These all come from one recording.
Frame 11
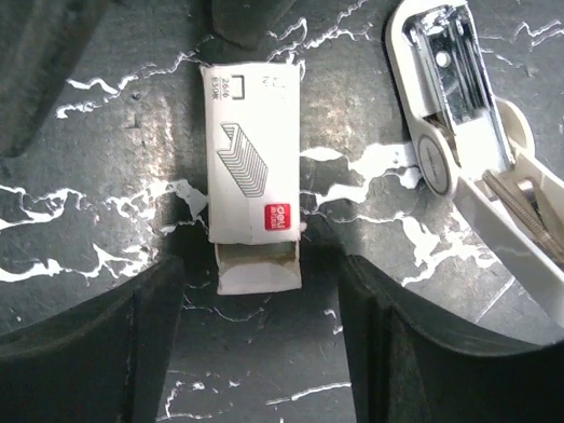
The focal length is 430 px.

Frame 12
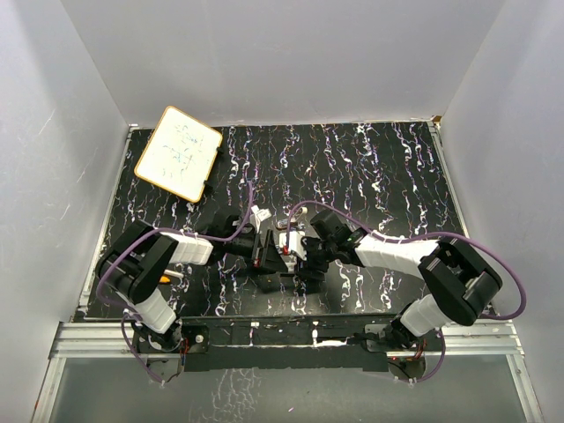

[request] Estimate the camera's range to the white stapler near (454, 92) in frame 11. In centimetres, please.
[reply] Approx. 13 cm
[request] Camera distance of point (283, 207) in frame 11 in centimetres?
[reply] Approx. 13 cm
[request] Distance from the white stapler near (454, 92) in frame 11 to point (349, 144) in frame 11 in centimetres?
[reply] Approx. 4 cm
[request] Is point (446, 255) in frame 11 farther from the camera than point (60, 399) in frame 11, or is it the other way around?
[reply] Point (446, 255) in frame 11
